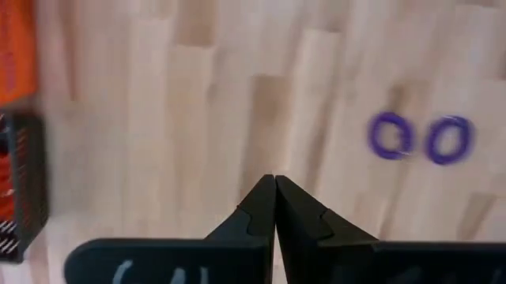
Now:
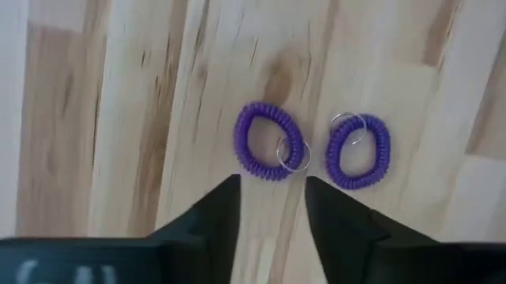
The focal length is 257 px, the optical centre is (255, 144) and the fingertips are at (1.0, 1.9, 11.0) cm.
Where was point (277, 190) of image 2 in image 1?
[391, 165]
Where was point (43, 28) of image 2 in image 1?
[258, 76]
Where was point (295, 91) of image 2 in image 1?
[411, 103]
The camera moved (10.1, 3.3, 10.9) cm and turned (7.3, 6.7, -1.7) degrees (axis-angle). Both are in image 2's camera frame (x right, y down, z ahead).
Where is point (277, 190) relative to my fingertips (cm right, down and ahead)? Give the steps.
Same point in image 1: (391, 165)
Lens distortion: small
Without the rotation = (391, 165) rotated by (-7.3, -6.7, 1.7) degrees = (356, 200)
Disparity in x = 356 - 277 = 79 px
Pixels from centre = 356 - 255 = 101 px
Depth = (focal length * move right - pixels from centre * move ahead) / disparity = (257 * 10.1 - 101 * 10.9) / 79 = (2595.7 - 1100.9) / 79 = 1494.8 / 79 = 18.9 cm
Right of the camera = (x - centre x) * depth / focal length = (277 - 255) * 18.9 / 257 = 1.6 cm
Down from the camera = (y - centre y) * depth / focal length = (190 - 144) * 18.9 / 257 = 3.4 cm
From the fingertips = (right, down, depth) - fingertips = (1.6, 3.4, 18.9) - (1.0, 1.9, 11.0) = (0.6, 1.5, 7.9) cm
Between the fingers? no
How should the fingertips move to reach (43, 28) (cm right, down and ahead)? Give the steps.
Same point in image 1: (258, 76)
Lens distortion: small
Without the rotation = (258, 76) rotated by (-7.3, -6.7, 1.7) degrees = (230, 110)
Disparity in x = 230 - 43 = 187 px
Pixels from centre = 230 - 255 = -25 px
Depth = (focal length * move right - pixels from centre * move ahead) / disparity = (257 * 10.1 - (-25) * 10.9) / 187 = (2595.7 - (-272.5)) / 187 = 2868.2 / 187 = 15.3 cm
Right of the camera ~ -12.8 cm
Down from the camera ~ -7.1 cm
From the fingertips = (right, down, depth) - fingertips = (-12.8, -7.1, 15.3) - (1.0, 1.9, 11.0) = (-13.8, -9.0, 4.3) cm
Between the fingers? no
